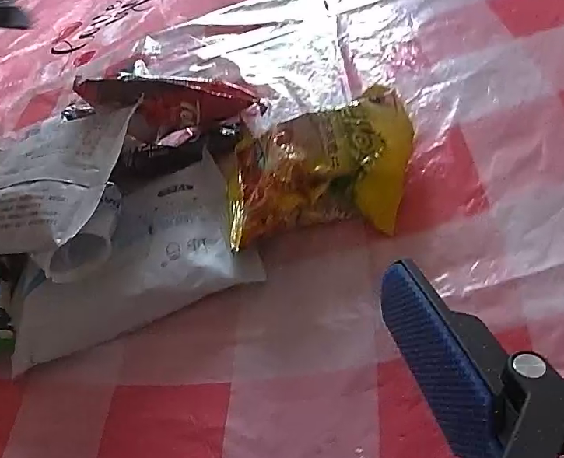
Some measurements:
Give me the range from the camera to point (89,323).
8.3 in
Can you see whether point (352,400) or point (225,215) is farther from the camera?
point (225,215)
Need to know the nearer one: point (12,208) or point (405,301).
point (405,301)
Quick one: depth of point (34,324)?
8.5 in
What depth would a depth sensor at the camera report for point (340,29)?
12.9 in
